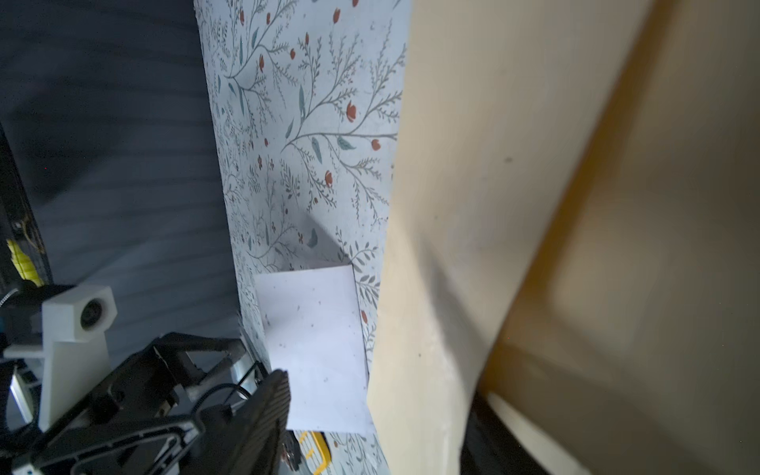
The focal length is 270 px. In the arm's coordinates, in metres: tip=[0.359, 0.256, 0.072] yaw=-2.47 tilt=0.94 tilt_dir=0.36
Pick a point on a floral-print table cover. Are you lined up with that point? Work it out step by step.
Floral-print table cover: pixel (304, 61)
Where the gripper would land if lowered straight down: (459, 324)
Offset right in the picture ~ -0.145 m
Offset up in the picture ~ 0.144 m
Picture right, in the arm's axes = (cos(yaw), sin(yaw)) = (cos(-2.47), sin(-2.47)) = (-0.783, -0.622)
Picture up, in the arm's axes = (-sin(yaw), cos(yaw)) = (0.622, -0.783)
Move = offset right * picture right + offset up * picture up = -0.145 * (-0.783, -0.622) + 0.144 * (0.622, -0.783) = (0.203, -0.023) m
New position = tip + move = (0.359, 0.256) + (0.203, -0.023) = (0.562, 0.233) m
Length of the move = sqrt(0.203**2 + (-0.023)**2) = 0.204 m
Lined up (within 0.02 m)? 0.204 >= 0.02, so no
